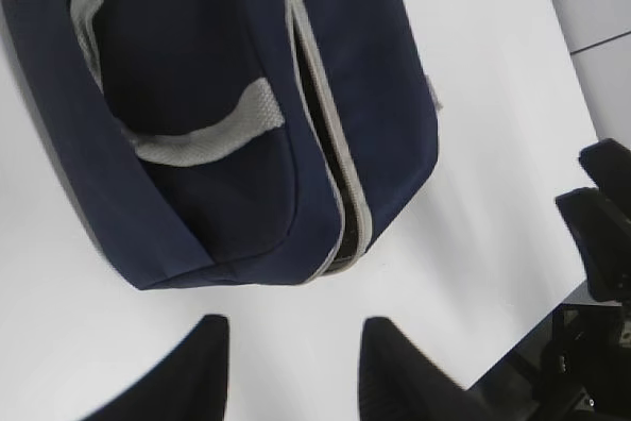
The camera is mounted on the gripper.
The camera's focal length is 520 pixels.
(1) What's the along-axis gap between the gripper tips and the bag @ (242, 140)?
Solution: About 99 mm
(2) Is the pointing axis of your fingers within 24 mm of the bag @ (242, 140)?
Solution: No
